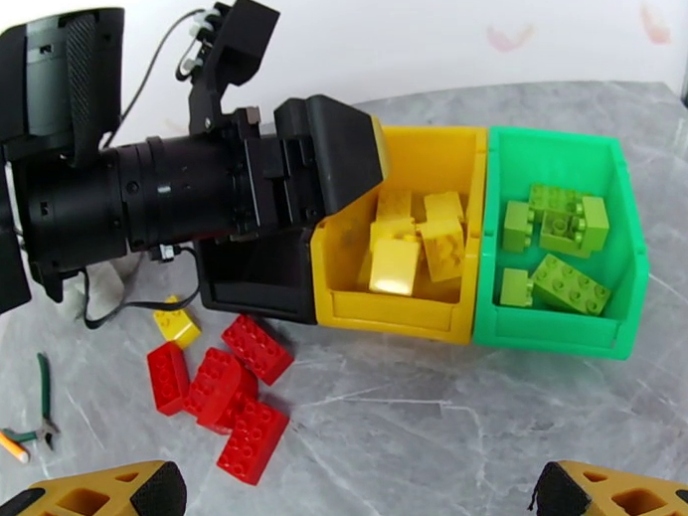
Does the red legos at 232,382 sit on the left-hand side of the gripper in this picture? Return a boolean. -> true
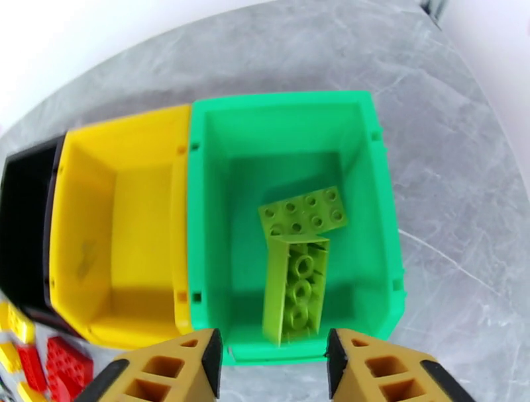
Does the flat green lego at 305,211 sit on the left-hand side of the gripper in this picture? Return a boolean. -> false
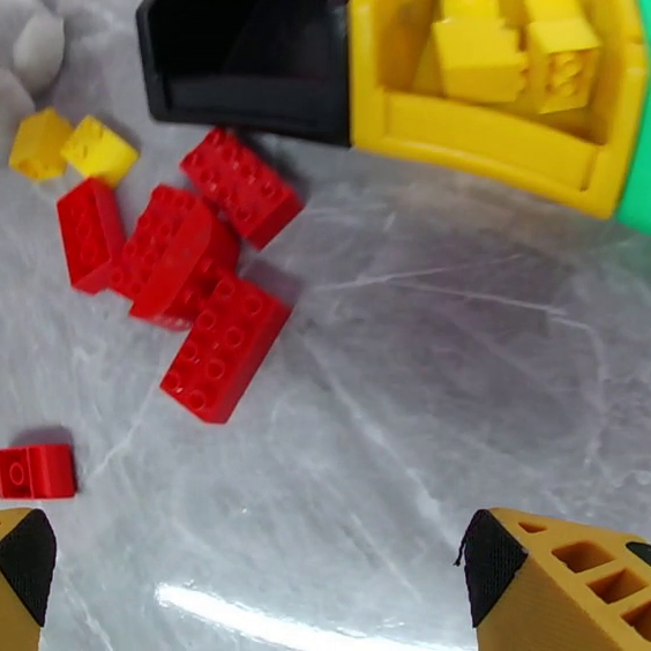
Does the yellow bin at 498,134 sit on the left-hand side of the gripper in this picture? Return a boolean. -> false
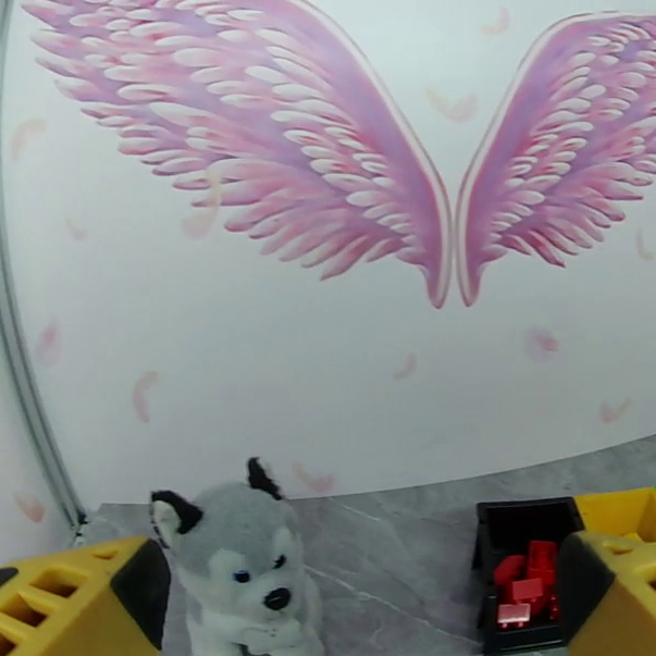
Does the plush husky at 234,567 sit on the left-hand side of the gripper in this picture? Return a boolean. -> true
